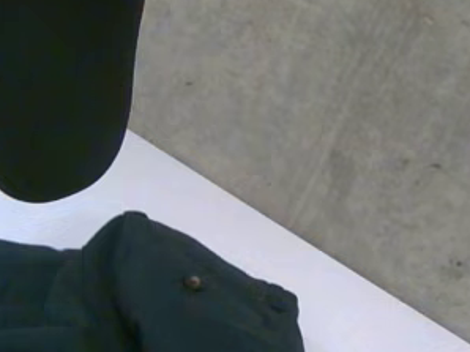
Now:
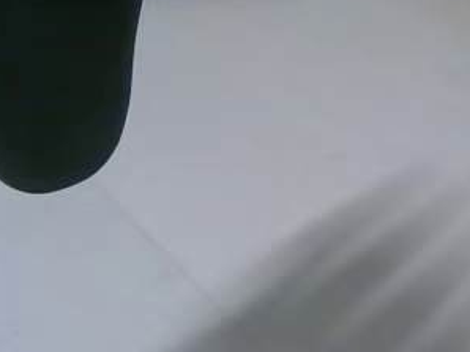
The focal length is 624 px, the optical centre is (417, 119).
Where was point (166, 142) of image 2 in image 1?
out of view
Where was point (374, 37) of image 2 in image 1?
hidden
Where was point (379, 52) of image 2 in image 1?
hidden
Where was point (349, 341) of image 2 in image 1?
out of view
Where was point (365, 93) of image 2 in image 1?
out of view
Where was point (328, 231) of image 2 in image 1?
out of view
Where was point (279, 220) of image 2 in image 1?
out of view
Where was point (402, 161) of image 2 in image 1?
out of view
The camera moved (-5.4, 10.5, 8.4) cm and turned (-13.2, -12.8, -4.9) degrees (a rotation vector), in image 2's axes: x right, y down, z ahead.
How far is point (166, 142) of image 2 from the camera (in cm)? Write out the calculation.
In image 1: out of view, so can't triangulate
Depth by eye ≈ 37.5 cm
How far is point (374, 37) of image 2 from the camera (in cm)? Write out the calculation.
In image 1: hidden, so can't triangulate
Depth by eye ≈ 55.3 cm
